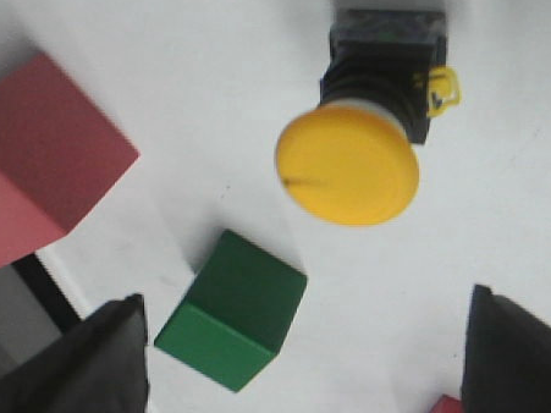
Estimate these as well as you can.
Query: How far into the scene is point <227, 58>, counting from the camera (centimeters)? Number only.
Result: 22.3
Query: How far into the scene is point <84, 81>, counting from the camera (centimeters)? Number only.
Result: 25.5
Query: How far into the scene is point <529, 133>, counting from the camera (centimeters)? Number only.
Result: 20.0
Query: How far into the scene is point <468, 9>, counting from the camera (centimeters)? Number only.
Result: 18.0
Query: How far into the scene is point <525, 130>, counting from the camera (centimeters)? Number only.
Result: 20.0
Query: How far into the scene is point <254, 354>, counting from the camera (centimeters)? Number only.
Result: 26.0
